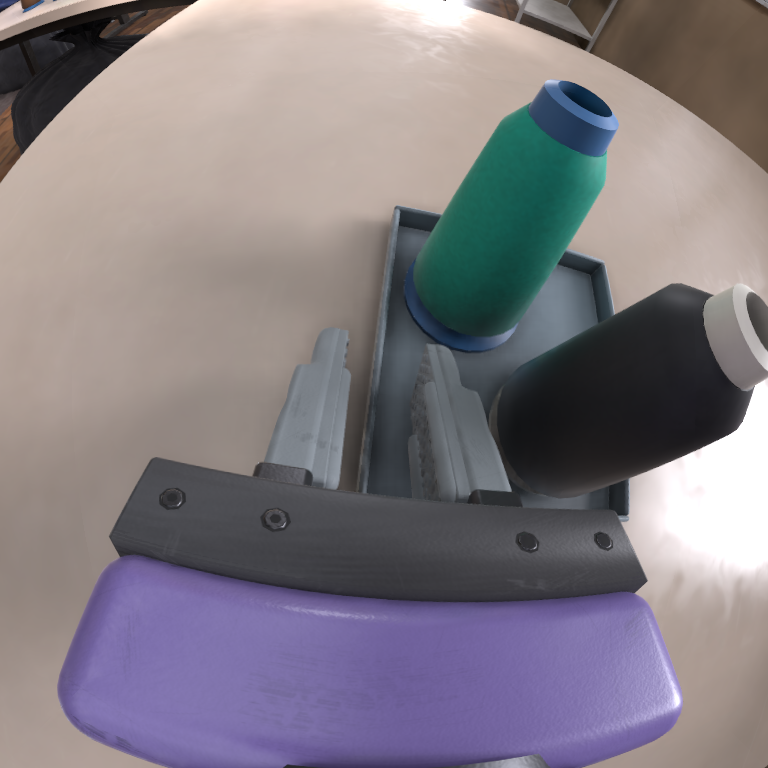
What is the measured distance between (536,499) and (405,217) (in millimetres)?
156

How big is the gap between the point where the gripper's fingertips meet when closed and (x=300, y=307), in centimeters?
5.7

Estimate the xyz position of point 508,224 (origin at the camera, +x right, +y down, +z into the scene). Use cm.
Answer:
(4.0, -5.1, 11.6)

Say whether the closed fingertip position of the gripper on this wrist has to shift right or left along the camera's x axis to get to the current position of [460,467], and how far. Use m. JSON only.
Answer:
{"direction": "right", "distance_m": 0.020}

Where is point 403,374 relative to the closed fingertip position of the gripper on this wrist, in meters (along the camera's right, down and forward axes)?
(0.010, 0.002, 0.024)

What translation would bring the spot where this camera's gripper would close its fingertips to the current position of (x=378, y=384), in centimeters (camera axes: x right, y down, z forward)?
(-0.1, 0.6, 0.7)

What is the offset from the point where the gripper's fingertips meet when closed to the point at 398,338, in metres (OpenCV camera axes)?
(0.008, -0.015, 0.029)

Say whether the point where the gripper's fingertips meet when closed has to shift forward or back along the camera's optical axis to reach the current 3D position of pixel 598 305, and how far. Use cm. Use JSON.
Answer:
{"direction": "forward", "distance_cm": 5.4}

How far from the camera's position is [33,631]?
110 millimetres

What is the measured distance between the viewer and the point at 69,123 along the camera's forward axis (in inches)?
8.26

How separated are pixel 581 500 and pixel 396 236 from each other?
0.158 metres

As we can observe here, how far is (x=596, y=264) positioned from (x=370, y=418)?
0.167m

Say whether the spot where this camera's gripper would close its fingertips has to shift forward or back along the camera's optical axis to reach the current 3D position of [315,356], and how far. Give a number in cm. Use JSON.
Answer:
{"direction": "back", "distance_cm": 2.8}

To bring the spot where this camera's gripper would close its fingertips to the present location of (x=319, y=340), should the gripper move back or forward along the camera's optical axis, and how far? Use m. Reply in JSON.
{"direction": "back", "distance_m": 0.020}

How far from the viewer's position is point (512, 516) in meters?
0.068

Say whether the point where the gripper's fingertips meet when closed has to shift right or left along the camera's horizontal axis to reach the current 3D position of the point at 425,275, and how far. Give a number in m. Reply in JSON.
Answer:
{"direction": "right", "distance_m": 0.019}

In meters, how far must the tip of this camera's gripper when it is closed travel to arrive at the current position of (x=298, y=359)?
0.043

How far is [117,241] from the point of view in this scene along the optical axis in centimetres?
18.1

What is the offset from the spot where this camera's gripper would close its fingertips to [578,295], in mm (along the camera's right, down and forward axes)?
(115, -46, 56)

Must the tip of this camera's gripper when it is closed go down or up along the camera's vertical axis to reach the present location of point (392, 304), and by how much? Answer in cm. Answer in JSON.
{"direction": "up", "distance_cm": 3.2}
